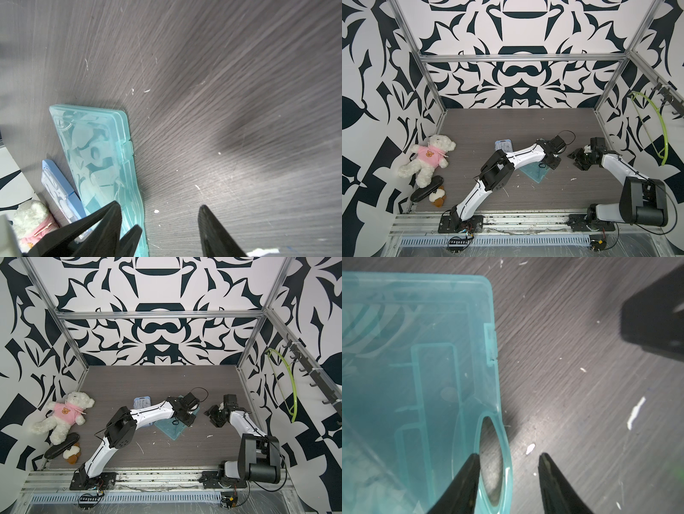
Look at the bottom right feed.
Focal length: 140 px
The distance between the lens and the side latch at (x=490, y=344) is 11 cm.
The distance between the lens and the point at (x=525, y=480) is 13 cm.
The distance between the lens and the point at (x=616, y=392) is 14 cm.
The distance between the lens and the point at (x=596, y=365) is 14 cm.
